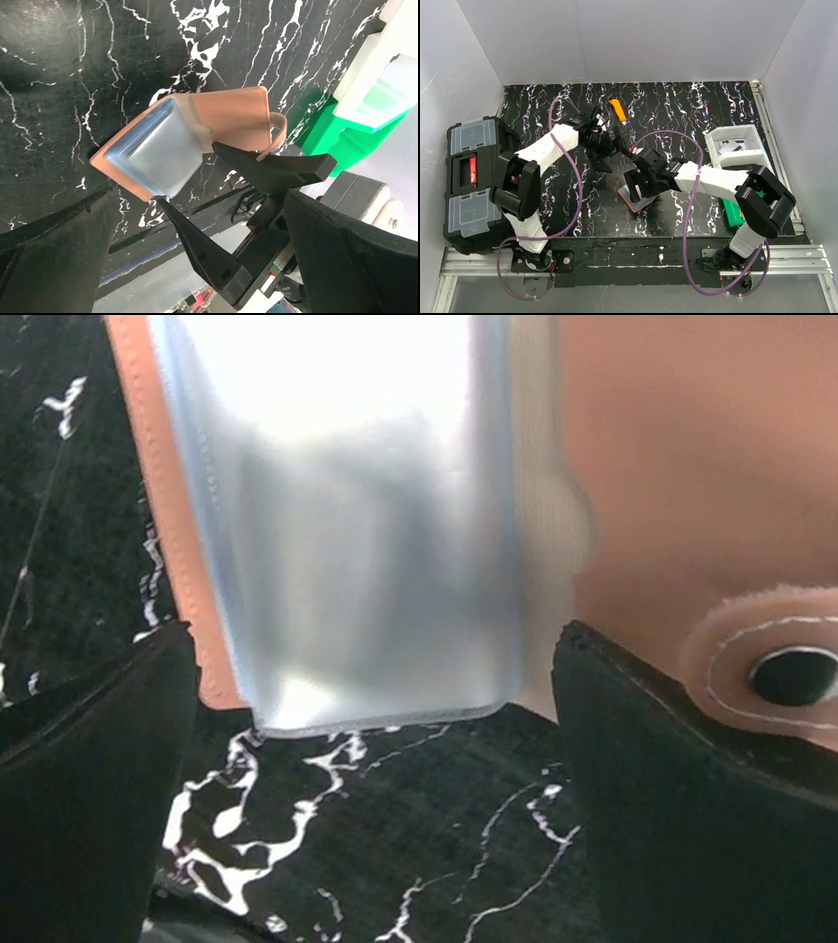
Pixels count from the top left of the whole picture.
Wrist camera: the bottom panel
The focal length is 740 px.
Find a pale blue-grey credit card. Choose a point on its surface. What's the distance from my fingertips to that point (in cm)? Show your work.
Where the fingertips would meet: at (373, 636), depth ~ 14.9 cm
Pale blue-grey credit card: at (338, 483), depth ~ 15.5 cm
Forward = object depth - fingertip depth = 15.5 - 14.9 = 0.6 cm
Right of the fingertips ~ -0.7 cm
Down from the fingertips ~ -3.1 cm
Distance = sqrt(forward**2 + right**2 + down**2) = sqrt(0.6**2 + (-0.7)**2 + (-3.1)**2) = 3.2 cm
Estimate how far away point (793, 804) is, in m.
0.06
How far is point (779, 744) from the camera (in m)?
0.09
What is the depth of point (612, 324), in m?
0.12
